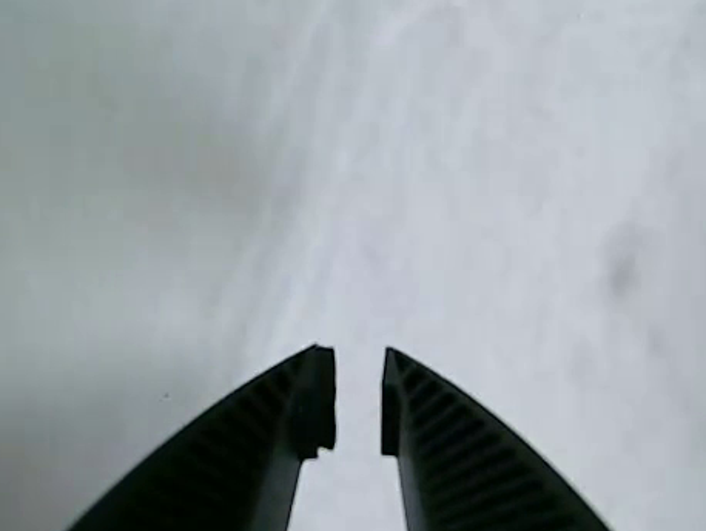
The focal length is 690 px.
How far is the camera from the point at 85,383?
185 mm

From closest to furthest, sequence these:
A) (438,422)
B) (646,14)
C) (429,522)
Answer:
(429,522) < (438,422) < (646,14)

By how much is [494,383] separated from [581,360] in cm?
2.3

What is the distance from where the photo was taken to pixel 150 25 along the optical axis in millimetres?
174

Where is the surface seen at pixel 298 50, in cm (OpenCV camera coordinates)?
(-1.3, -5.3, 17.2)

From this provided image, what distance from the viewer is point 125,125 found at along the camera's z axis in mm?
177

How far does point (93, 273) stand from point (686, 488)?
0.530 feet

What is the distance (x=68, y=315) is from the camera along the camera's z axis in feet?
0.601

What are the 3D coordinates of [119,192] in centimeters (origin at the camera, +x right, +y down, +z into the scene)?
(-5.9, -1.9, 17.9)

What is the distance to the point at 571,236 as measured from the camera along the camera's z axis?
0.172 m

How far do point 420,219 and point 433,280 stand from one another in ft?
0.051

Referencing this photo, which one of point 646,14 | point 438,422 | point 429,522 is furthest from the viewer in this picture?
point 646,14

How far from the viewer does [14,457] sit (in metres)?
0.188

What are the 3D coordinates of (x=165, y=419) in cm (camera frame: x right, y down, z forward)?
(-4.9, 4.0, 18.4)

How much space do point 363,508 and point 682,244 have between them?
0.345 feet

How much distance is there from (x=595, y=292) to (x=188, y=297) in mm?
103

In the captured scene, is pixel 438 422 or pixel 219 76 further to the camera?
pixel 219 76

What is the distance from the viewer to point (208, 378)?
0.182 m

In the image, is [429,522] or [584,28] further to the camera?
[584,28]

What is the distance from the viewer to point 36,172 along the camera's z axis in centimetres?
18.0

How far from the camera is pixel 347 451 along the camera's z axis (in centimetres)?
18.1

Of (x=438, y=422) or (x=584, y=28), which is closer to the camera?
(x=438, y=422)

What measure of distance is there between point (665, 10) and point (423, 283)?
0.087 meters
